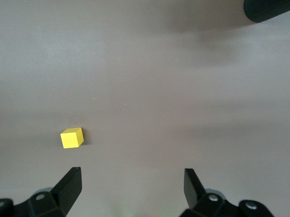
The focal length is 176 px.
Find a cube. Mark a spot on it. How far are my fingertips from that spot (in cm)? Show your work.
Where the fingertips would meet: at (134, 172), depth: about 16.4 cm
Cube: at (72, 137), depth: about 53.3 cm
Forward = object depth - fingertip depth = 53.3 - 16.4 = 36.9 cm
Right of the fingertips: about -21.3 cm
Down from the fingertips: about 2.7 cm
Total distance = sqrt(forward^2 + right^2 + down^2) = sqrt(36.9^2 + (-21.3)^2 + 2.7^2) = 42.7 cm
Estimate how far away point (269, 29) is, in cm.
49.9
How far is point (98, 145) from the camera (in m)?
0.591
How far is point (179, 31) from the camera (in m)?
0.505
